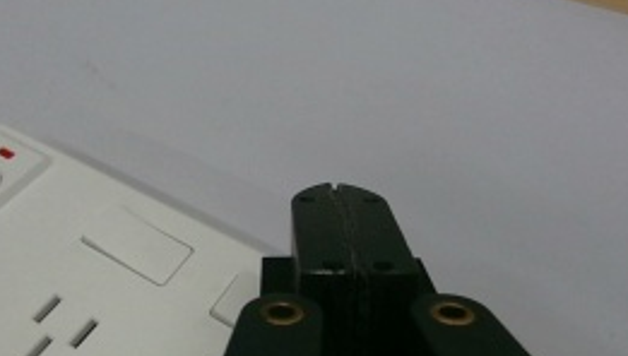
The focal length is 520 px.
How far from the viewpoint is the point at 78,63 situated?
0.768 ft

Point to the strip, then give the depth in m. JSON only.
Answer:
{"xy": [6, 304], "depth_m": 0.125}

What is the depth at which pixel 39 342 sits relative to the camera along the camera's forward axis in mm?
119

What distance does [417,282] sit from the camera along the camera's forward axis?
81mm

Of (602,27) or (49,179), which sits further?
(602,27)

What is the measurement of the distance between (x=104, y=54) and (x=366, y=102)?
0.405ft

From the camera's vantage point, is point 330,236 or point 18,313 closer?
point 330,236

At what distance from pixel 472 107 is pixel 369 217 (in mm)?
138

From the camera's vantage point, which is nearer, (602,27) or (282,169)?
(282,169)

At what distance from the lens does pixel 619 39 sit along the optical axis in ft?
0.84

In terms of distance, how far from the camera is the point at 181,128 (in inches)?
8.11

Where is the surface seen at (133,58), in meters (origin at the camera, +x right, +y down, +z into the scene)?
(-0.083, -0.055, 0.238)

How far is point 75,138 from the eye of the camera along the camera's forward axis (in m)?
0.20

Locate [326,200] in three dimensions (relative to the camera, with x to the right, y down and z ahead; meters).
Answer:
(0.002, 0.005, 0.111)

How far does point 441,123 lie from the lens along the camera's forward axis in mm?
212

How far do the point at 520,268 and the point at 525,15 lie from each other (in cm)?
15.5

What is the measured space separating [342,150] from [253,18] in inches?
4.02

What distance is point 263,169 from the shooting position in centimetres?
19.2
